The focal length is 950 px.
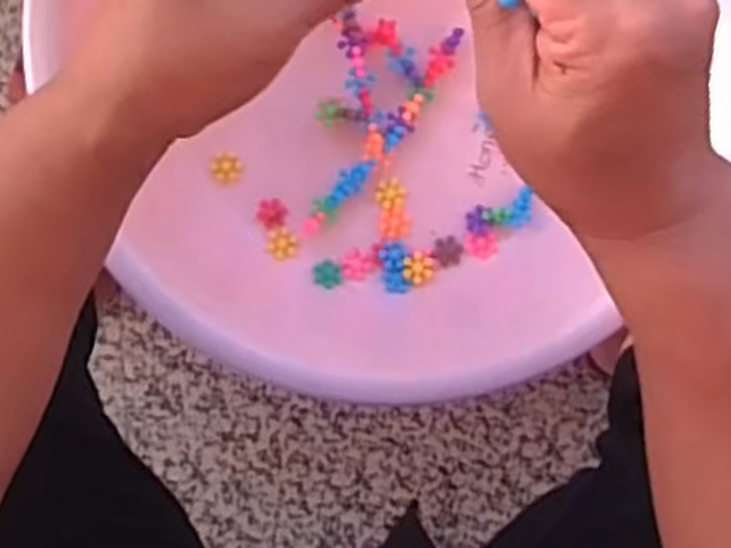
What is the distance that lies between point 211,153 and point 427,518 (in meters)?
0.374

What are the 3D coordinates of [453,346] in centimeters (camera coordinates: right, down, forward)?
(7.6, 6.3, 82.6)

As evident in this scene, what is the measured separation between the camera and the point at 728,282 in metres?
0.309

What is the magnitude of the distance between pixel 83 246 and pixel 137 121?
58 mm

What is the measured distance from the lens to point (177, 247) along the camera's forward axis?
2.620ft

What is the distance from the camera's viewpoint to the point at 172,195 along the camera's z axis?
791mm

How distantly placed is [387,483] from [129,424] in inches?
9.27

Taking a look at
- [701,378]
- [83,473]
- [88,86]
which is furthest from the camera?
[83,473]

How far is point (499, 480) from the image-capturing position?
2.782ft

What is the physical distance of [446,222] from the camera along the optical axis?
80.9 centimetres

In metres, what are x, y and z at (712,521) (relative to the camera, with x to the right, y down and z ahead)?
(0.123, 0.088, 0.343)

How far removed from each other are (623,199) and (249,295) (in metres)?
0.550

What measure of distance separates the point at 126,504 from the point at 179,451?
299 millimetres

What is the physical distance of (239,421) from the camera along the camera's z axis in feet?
2.753

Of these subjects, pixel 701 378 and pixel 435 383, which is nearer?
pixel 701 378

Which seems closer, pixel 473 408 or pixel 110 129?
pixel 110 129

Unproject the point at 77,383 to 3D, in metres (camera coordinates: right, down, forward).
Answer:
(-0.158, 0.060, 0.513)

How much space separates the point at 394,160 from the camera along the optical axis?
79.4 centimetres

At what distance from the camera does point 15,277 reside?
31.7cm

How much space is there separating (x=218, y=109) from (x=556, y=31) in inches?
4.24

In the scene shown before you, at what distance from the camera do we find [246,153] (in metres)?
0.797

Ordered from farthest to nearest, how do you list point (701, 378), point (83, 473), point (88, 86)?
point (83, 473), point (701, 378), point (88, 86)
